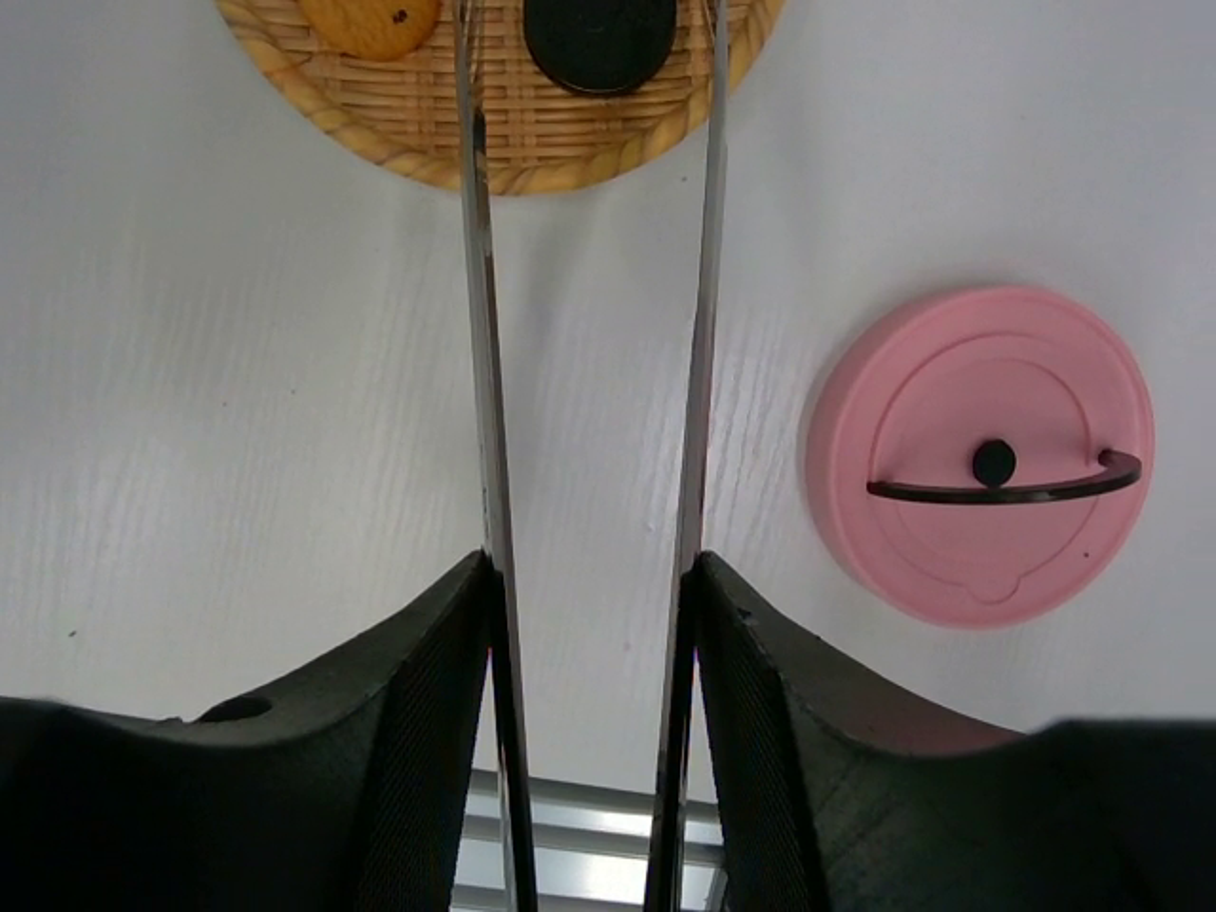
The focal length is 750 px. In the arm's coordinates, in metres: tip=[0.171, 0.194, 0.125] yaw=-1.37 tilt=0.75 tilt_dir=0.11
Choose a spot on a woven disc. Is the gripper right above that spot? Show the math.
Woven disc: at (555, 141)
Going straight down, the gripper lands at: (565, 480)
Error right in the image ≈ -0.005 m
Error up in the image ≈ 0.108 m
Image right, in the arm's axes = (cos(yaw), sin(yaw)) = (cos(-1.37), sin(-1.37)) = (0.199, -0.980)
Image up, in the arm's axes = (-sin(yaw), cos(yaw)) = (0.980, 0.199)
Move = error right × image right + error up × image up = -0.005 × (0.199, -0.980) + 0.108 × (0.980, 0.199) = (0.105, 0.026) m
New position = tip + move = (0.171, 0.194) + (0.105, 0.026) = (0.276, 0.220) m
Length of the move = √(0.105² + 0.026²) = 0.108 m
Lined up (within 0.02 m)? 0.108 ≥ 0.02, so no
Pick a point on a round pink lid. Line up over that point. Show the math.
Round pink lid: at (981, 447)
Going straight down, the gripper lands at: (565, 480)
Error right in the image ≈ 0.143 m
Error up in the image ≈ 0.013 m
Image right, in the arm's axes = (cos(yaw), sin(yaw)) = (cos(-1.37), sin(-1.37)) = (0.199, -0.980)
Image up, in the arm's axes = (-sin(yaw), cos(yaw)) = (0.980, 0.199)
Move = error right × image right + error up × image up = 0.143 × (0.199, -0.980) + 0.013 × (0.980, 0.199) = (0.041, -0.138) m
New position = tip + move = (0.171, 0.194) + (0.041, -0.138) = (0.212, 0.056) m
Length of the move = √(0.041² + (-0.138)²) = 0.144 m
Lined up to begin with (within 0.02 m)? 0.144 ≥ 0.02, so no
